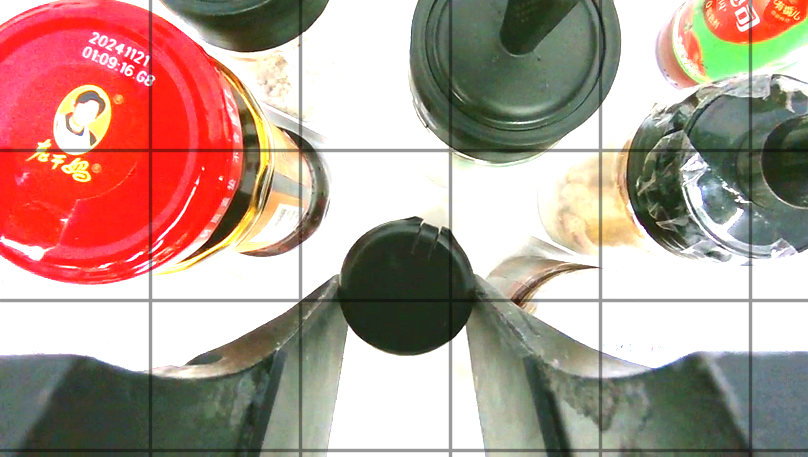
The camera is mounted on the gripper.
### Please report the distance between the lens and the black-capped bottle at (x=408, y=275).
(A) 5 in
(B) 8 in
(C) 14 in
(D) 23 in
(A)

